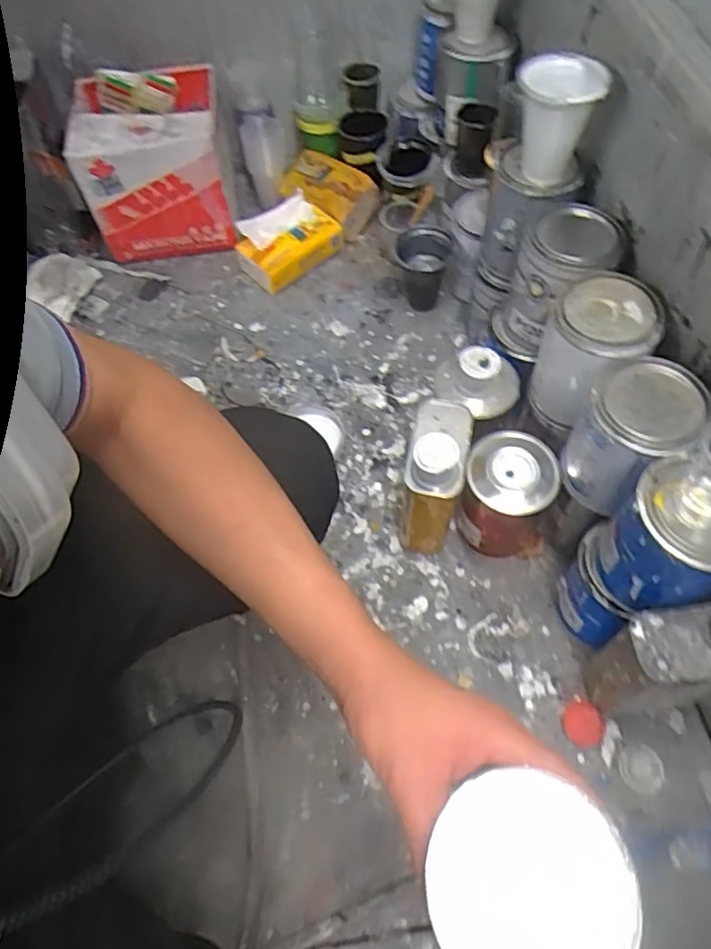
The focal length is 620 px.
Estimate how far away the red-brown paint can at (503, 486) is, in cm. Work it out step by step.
Edges: (508, 431), (508, 557)
True size ≈ 14.9 cm
Size in pixels = 557 - 431 = 126 px
Distance from the camera = focal length × true size / size in pixels = 620 × 14.9 / 126 = 73.3 cm
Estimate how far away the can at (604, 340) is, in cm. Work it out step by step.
Edges: (532, 414), (658, 297)
True size ≈ 18.8 cm
Size in pixels = √((658 - 532)² + (414 - 297)²) = 172 px
Distance from the camera = focal length × true size / size in pixels = 620 × 18.8 / 172 = 67.8 cm
